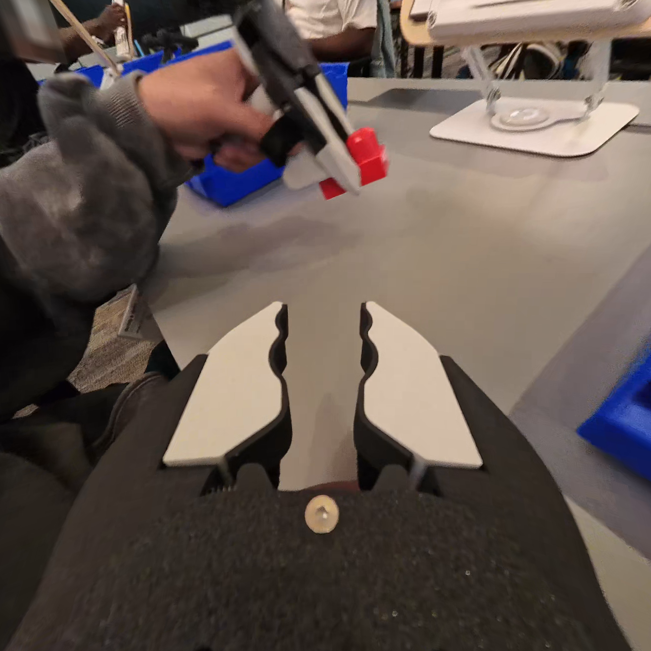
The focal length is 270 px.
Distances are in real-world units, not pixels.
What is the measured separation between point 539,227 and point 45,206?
0.44 m

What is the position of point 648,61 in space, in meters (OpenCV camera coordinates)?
(1.381, -1.129, 1.168)

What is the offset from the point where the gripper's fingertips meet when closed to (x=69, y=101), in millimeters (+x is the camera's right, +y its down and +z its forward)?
(-190, -157, 59)

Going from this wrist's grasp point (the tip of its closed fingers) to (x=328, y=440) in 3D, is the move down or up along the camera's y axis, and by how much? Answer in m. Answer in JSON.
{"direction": "down", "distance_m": 0.086}

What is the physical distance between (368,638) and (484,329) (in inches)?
8.35

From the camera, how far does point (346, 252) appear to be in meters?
0.30

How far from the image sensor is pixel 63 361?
1.030 feet

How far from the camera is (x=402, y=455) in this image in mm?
64

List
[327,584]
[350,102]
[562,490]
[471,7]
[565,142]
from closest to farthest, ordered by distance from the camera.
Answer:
[327,584], [562,490], [471,7], [565,142], [350,102]

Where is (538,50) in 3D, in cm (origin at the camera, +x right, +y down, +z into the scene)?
(115.9, -149.6, 148.4)

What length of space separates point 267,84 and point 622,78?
7.025 feet

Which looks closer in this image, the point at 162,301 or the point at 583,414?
the point at 583,414

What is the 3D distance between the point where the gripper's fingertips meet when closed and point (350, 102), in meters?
0.73

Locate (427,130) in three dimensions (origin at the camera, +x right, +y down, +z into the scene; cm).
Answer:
(17.3, -33.3, 46.5)

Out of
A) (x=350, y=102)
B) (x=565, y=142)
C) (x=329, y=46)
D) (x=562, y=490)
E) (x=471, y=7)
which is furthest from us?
(x=329, y=46)

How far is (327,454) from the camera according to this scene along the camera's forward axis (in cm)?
17.6

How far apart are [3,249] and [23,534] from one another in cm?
23.3

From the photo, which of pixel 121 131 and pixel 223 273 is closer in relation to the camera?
pixel 121 131

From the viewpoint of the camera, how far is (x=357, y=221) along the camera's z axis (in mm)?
334

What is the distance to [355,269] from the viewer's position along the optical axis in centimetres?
28.1

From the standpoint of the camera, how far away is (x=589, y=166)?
1.022 ft

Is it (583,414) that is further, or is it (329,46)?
(329,46)

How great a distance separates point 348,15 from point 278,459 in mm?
1570

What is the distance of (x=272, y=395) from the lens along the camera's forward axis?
0.254 ft

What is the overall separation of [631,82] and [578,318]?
51.6 cm

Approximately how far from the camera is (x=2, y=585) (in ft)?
0.50

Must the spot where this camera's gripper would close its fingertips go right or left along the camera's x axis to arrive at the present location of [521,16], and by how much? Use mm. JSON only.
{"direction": "right", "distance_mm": 193}
